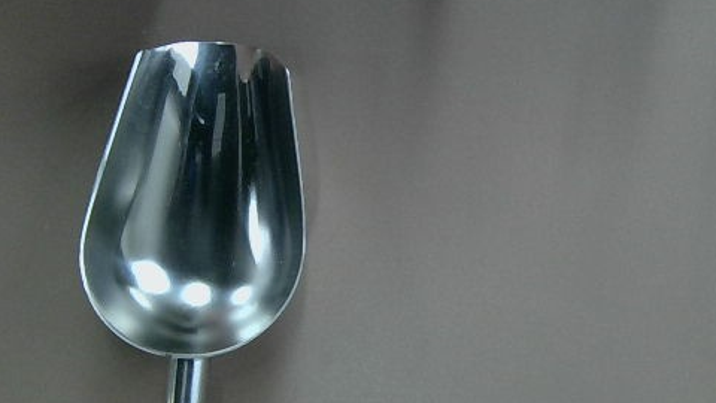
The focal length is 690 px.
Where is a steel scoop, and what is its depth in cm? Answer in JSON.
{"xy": [196, 229], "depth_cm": 31.3}
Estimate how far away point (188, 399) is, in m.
0.305
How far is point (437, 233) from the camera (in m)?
0.353
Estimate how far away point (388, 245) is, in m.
0.352
